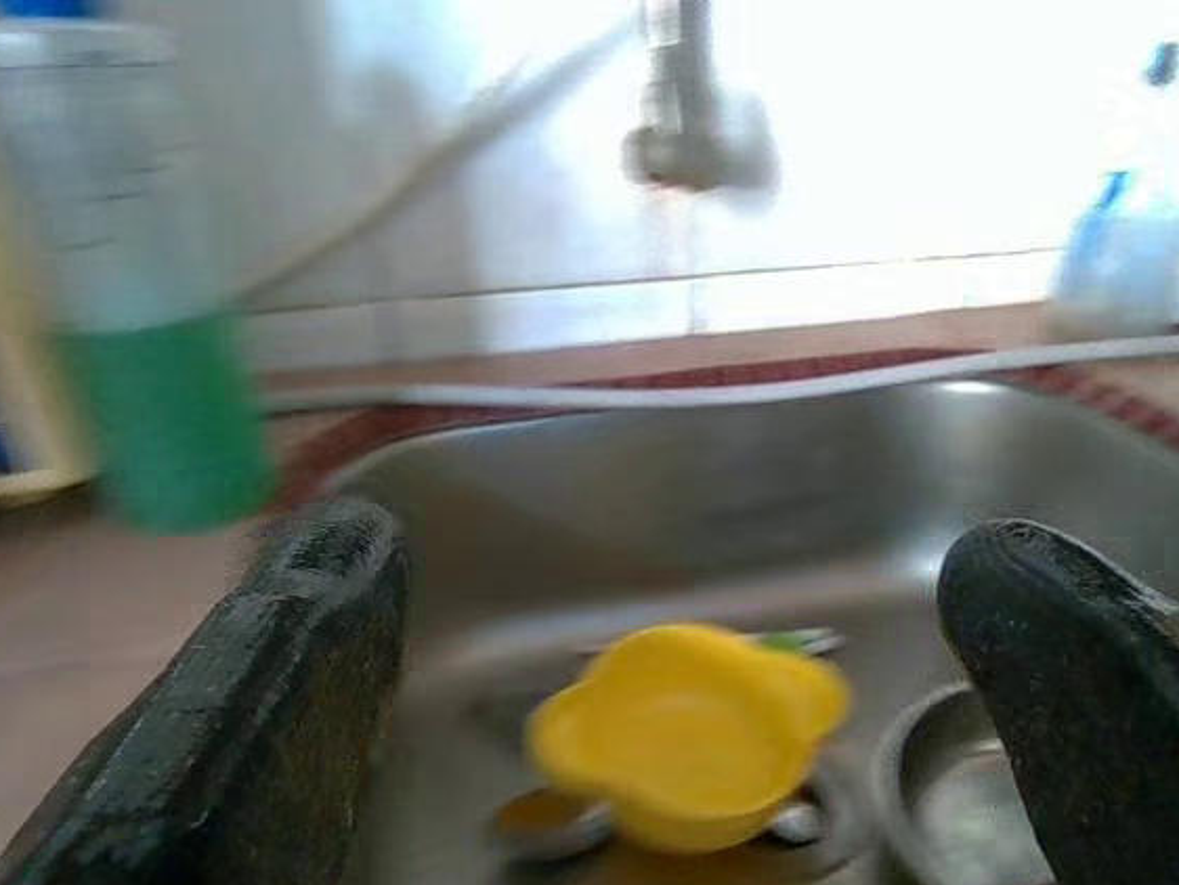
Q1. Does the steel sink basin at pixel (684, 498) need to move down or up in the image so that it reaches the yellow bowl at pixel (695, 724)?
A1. Down

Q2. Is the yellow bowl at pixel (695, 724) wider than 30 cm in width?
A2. No

